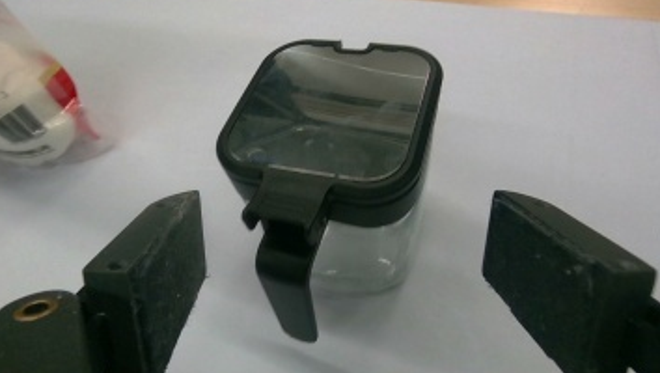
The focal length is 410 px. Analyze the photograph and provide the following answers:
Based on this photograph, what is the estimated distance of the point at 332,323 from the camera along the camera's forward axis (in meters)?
0.188

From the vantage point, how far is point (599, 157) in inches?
8.71

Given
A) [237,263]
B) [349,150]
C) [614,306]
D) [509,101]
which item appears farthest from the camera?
[509,101]

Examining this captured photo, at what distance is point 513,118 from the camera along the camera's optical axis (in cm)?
24.5

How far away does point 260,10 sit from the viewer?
14.05 inches

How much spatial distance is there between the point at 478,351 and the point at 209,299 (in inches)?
5.06

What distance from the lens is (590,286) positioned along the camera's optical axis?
7.0 cm

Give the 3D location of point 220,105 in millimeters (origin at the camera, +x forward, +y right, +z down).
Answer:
(290, -79, -58)

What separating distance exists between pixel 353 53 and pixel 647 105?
0.622 feet

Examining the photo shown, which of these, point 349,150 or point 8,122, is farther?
point 8,122

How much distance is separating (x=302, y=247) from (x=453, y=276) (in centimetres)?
9.7

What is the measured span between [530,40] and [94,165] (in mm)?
311

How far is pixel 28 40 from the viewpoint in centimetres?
23.6

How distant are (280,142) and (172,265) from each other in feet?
0.229

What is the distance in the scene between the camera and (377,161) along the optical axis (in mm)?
129

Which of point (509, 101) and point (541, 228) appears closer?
point (541, 228)

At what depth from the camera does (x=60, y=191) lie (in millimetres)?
260

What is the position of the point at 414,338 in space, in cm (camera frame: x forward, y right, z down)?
(18.0, 3.7, 6.8)

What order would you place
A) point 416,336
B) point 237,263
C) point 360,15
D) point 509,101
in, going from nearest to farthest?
point 416,336 < point 237,263 < point 509,101 < point 360,15

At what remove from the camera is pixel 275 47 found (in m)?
0.322

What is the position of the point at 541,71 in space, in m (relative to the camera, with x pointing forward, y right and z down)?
(0.265, 0.134, -0.073)

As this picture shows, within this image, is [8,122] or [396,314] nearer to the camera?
[396,314]

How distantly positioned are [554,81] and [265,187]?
0.713 ft
